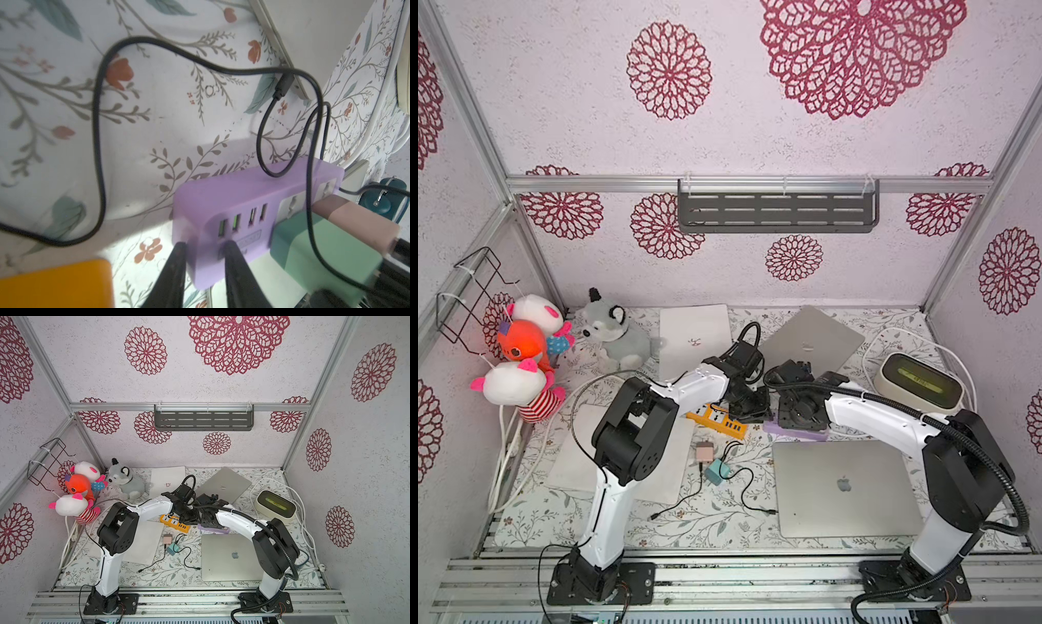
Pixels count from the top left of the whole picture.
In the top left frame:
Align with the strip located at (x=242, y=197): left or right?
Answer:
Right
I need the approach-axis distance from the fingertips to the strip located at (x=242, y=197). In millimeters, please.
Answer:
11 mm
